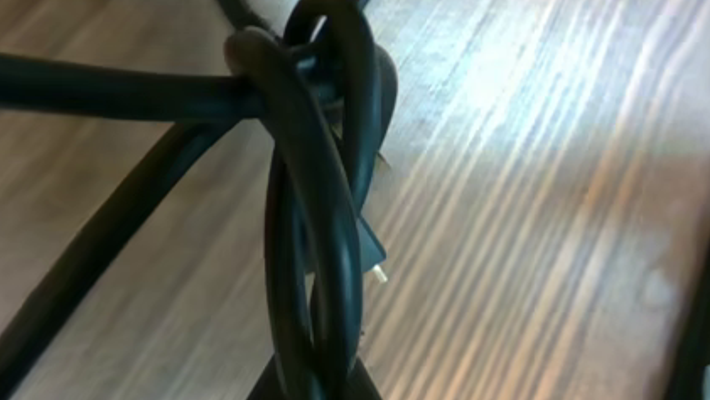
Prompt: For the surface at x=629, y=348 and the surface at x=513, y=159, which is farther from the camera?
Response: The surface at x=629, y=348

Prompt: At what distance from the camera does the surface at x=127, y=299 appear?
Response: 5.7 in

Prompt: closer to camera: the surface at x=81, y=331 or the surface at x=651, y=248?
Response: The surface at x=81, y=331

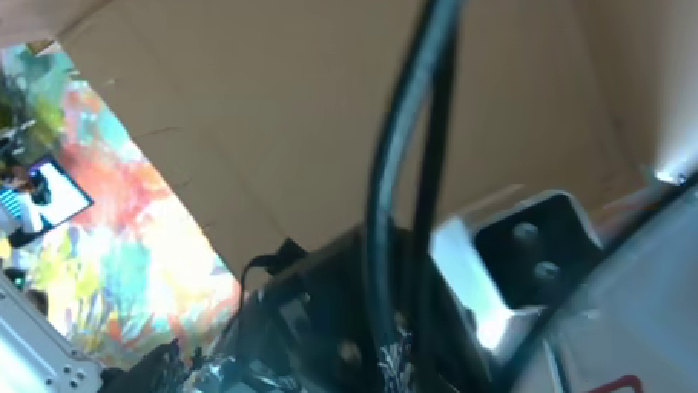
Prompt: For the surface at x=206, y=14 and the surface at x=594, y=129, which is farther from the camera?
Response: The surface at x=594, y=129

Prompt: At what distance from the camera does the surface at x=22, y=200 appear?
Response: 79.3 in

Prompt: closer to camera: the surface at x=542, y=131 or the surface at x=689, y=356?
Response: The surface at x=542, y=131

